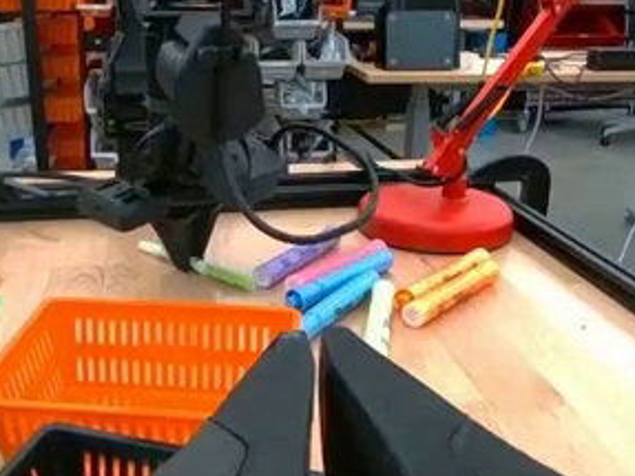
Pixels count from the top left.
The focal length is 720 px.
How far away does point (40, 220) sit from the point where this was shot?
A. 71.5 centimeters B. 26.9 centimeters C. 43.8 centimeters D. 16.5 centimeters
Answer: A
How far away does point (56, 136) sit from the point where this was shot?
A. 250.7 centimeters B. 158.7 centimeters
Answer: A
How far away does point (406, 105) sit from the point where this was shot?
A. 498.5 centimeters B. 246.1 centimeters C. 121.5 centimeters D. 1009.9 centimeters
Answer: B
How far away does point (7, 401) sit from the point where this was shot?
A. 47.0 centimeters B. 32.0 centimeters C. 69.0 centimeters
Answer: B
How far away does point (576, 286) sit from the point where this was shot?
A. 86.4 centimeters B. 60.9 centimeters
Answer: B
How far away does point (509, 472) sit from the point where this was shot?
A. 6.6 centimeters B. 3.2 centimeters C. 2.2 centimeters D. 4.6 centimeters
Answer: A
